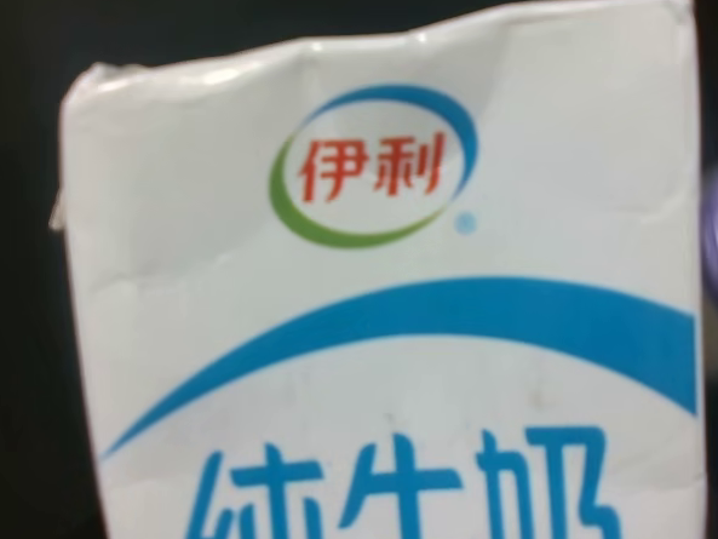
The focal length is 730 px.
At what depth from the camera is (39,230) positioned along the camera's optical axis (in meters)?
0.327

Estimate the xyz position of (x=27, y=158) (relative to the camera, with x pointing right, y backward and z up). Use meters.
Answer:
(-0.150, -0.335, 0.050)

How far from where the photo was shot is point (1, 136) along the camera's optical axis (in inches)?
13.31

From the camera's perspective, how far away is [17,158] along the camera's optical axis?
1.100 ft

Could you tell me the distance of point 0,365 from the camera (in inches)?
12.34

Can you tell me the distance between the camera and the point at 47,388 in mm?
311

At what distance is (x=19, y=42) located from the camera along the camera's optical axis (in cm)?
34.8

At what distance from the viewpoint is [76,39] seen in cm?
34.5

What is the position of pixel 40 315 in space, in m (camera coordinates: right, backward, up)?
(-0.137, -0.318, -0.020)

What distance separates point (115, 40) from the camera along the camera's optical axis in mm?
341

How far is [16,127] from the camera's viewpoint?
1.114 ft

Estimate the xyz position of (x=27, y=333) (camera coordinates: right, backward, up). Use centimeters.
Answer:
(-14.2, -31.7, -2.8)
